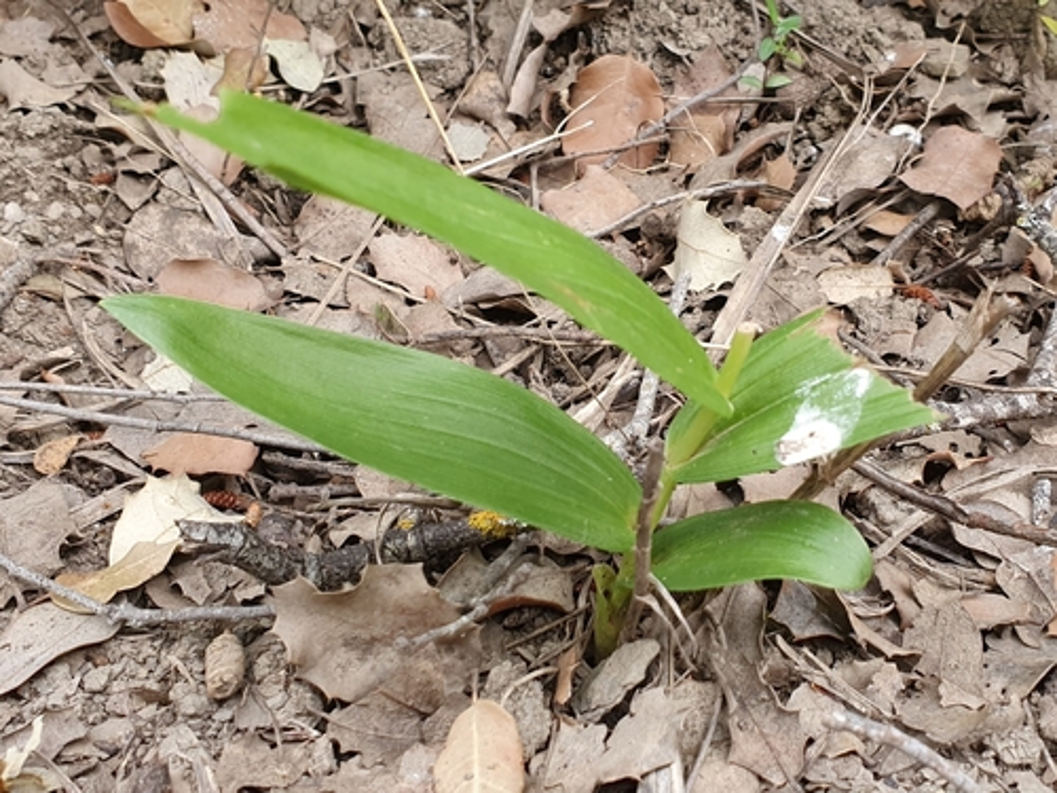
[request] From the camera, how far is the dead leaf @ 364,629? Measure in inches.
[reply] 15.7in
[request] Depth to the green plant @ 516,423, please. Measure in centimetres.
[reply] 35.6cm
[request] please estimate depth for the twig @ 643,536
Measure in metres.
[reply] 0.346m
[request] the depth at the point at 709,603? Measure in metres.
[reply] 0.404m
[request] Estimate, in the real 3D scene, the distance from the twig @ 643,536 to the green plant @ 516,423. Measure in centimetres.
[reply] 4.1cm
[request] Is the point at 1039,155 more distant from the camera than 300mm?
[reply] yes
